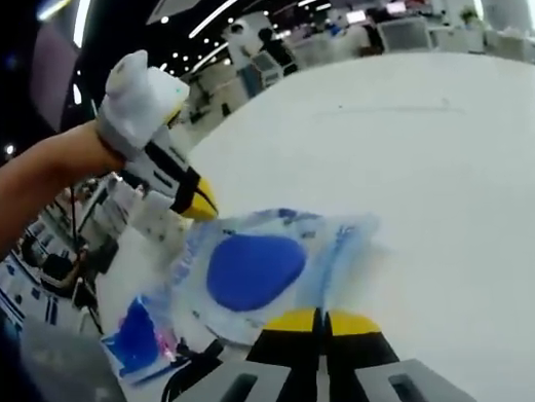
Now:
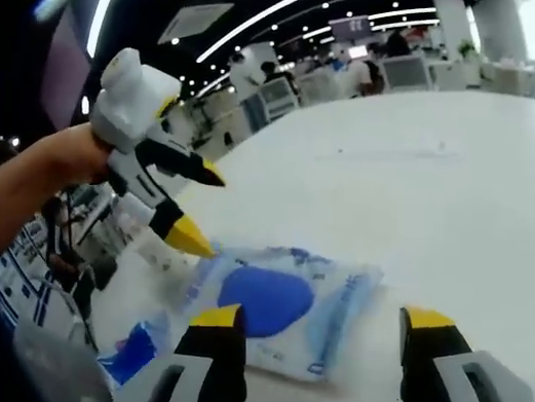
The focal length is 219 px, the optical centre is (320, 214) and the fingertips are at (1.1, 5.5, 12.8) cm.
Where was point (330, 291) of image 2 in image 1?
[321, 249]
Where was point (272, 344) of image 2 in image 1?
[264, 317]
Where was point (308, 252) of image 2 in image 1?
[296, 211]
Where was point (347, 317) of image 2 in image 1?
[341, 276]
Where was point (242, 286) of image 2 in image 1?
[232, 254]
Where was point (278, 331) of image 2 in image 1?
[271, 300]
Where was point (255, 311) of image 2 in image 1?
[244, 279]
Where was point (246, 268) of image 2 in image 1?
[234, 238]
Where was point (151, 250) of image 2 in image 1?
[145, 221]
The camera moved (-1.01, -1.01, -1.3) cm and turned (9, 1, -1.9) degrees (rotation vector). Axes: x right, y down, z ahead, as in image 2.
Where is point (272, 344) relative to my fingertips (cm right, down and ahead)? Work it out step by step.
Same point in image 1: (264, 317)
Lens distortion: noticeable, but triangulation still works here
With the camera's turn undone = (264, 317) rotated by (-9, -1, 1.9) degrees = (250, 361)
Parallax in x = 250 - 272 = -22 px
Pixels from centre = 250 - 320 = -70 px
Depth = (focal length * move right - pixels from centre * move ahead) / parallax = (219 * (-1.01) - (-70) * (-1.3)) / (-22) = (-221.19 - 91) / (-22) = -312.19 / (-22) = 14.2 cm
Right of the camera ~ -3.6 cm
Down from the camera ~ 9.9 cm
From the fingertips = (right, down, depth) - fingertips = (-3.6, 9.9, 14.2) - (1.1, 5.5, 12.8) = (-4.7, 4.4, 1.4) cm
Between the fingers? no
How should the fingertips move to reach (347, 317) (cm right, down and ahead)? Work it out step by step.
Same point in image 1: (341, 276)
Lens distortion: too large to triangulate
Depth ~ 13.9 cm
Right of the camera ~ 1.9 cm
Down from the camera ~ 7.1 cm
From the fingertips = (right, down, depth) - fingertips = (1.9, 7.1, 13.9) - (1.1, 5.5, 12.8) = (0.8, 1.6, 1.1) cm
Between the fingers? maybe
